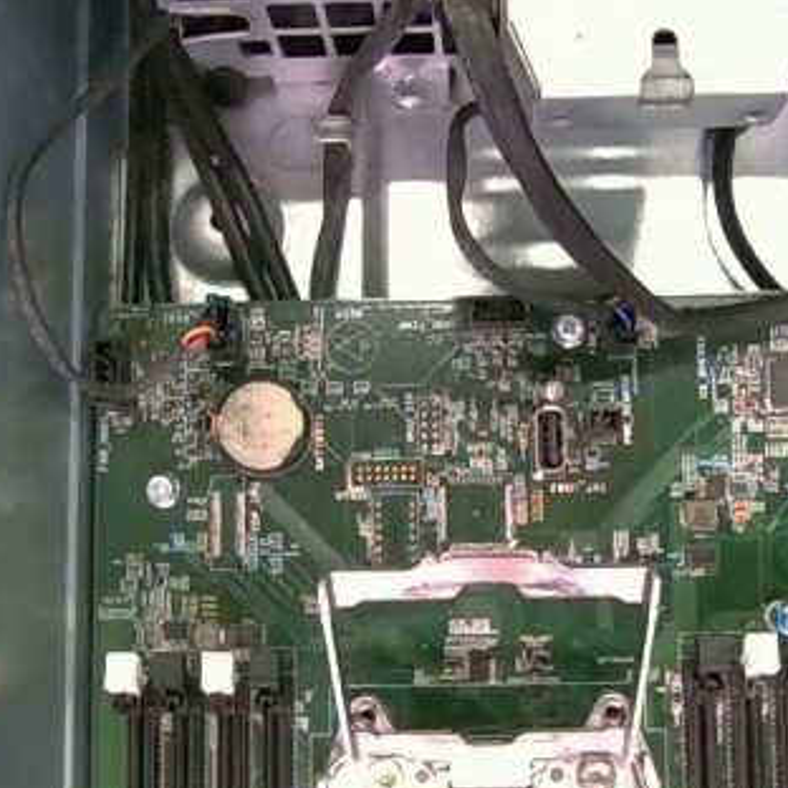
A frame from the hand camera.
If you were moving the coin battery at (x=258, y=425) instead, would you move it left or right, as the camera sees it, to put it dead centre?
right
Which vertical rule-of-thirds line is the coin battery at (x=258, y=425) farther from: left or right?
right
